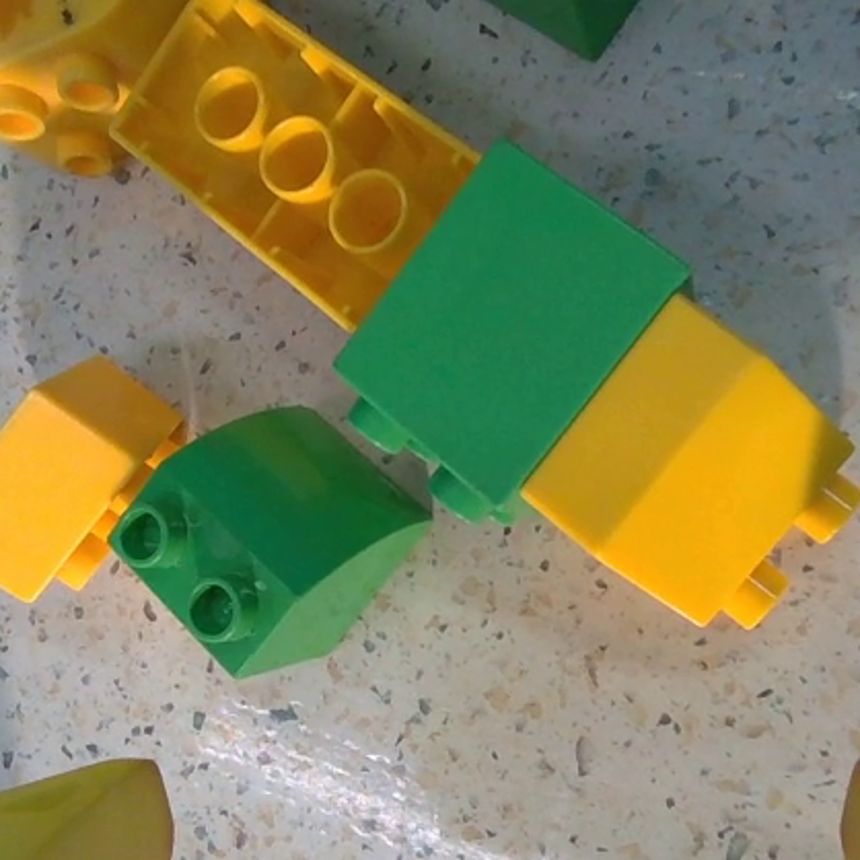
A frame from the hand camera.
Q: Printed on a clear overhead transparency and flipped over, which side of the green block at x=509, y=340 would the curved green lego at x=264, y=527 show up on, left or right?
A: Right.
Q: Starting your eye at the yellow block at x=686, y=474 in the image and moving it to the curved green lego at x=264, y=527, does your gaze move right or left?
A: Left.
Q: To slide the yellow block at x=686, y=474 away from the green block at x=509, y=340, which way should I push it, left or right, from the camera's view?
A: Right.
